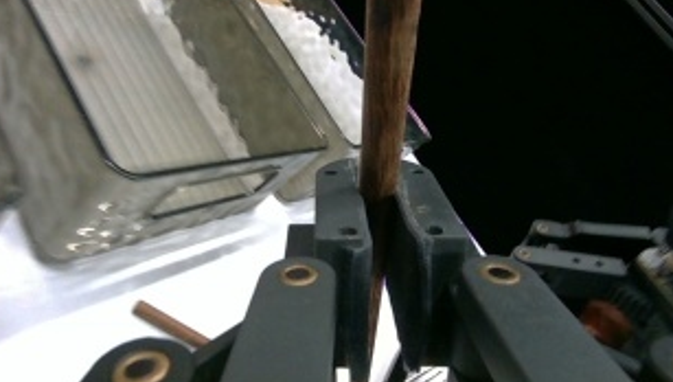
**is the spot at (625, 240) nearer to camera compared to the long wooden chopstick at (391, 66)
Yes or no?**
No

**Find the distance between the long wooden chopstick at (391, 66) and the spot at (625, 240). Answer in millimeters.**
208 mm

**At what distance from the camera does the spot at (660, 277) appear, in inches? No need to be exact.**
8 in

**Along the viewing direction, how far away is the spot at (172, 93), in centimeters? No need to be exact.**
34 cm

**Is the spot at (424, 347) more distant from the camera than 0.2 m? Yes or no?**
No

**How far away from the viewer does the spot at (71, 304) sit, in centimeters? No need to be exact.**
21 cm

